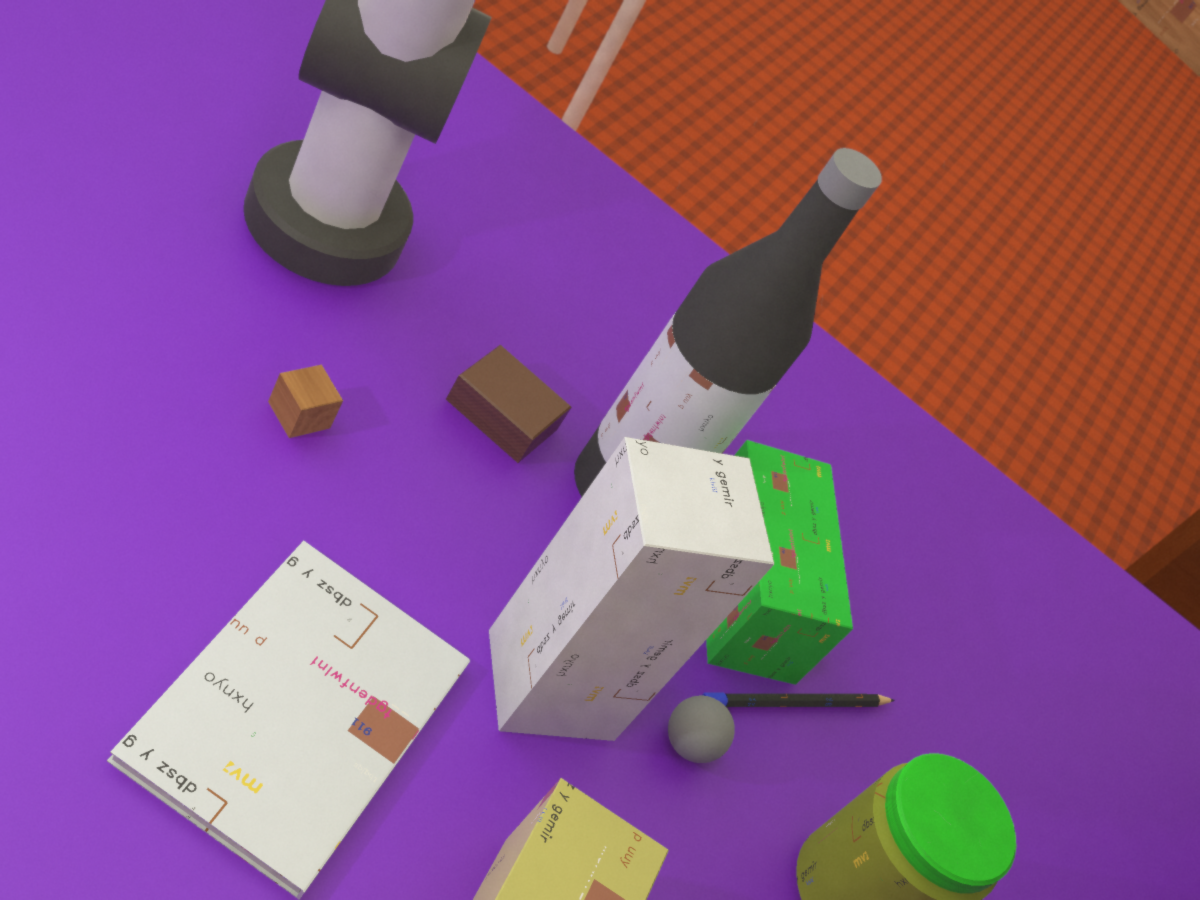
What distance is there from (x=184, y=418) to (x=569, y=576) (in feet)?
0.882

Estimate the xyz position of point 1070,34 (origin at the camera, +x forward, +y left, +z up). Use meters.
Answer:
(3.684, -1.146, 1.012)

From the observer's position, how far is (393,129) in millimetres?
956

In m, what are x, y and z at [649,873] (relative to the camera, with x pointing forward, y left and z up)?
(0.762, -0.025, -0.213)

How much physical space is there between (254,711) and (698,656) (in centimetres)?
29.6

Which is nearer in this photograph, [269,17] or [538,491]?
[538,491]

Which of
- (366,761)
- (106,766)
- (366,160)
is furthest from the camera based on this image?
(366,160)

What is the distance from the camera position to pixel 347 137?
3.147 feet

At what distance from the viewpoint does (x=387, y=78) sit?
91.2cm

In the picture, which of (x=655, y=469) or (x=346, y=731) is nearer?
(x=655, y=469)

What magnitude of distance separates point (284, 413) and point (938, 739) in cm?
47.9

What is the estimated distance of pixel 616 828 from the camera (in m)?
0.769

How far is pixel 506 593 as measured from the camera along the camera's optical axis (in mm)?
932

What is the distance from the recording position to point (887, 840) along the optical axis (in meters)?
0.819

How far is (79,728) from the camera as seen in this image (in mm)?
767

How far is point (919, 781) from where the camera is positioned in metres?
0.830

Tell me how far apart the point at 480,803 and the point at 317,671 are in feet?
0.380
